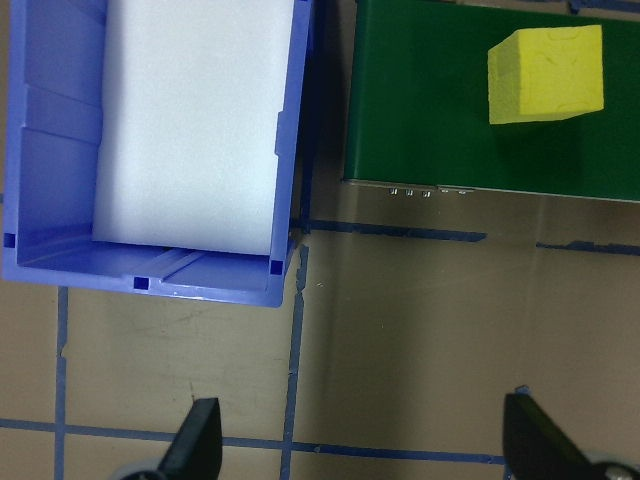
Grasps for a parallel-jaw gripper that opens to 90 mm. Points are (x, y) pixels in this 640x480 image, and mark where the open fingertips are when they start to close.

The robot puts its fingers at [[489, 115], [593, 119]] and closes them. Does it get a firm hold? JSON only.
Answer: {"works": true}

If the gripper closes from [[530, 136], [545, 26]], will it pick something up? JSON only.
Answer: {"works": true}

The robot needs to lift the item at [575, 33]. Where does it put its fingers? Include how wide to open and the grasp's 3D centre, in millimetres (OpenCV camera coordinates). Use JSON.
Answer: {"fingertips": [[529, 23], [551, 137]], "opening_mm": 86, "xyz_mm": [164, -121, 350]}

